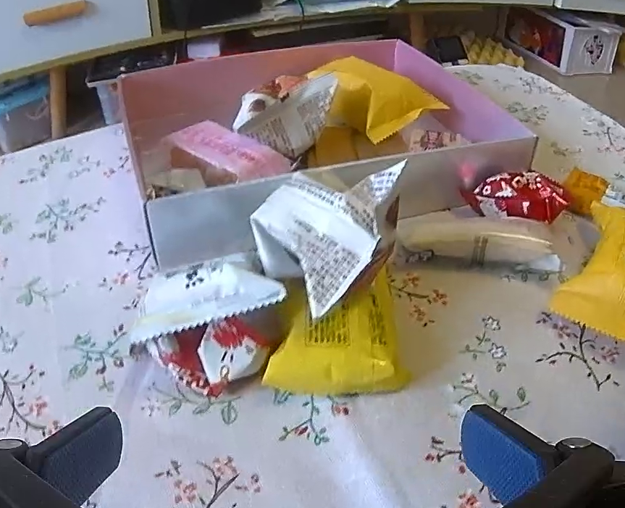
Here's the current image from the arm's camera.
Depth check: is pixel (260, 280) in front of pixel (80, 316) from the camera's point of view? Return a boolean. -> true
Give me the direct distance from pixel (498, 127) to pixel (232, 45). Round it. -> 87 centimeters
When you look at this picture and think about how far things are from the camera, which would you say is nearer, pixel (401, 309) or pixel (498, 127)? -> pixel (401, 309)
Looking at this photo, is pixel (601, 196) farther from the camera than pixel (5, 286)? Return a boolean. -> true
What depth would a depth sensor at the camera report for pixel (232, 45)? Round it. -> 110 centimeters
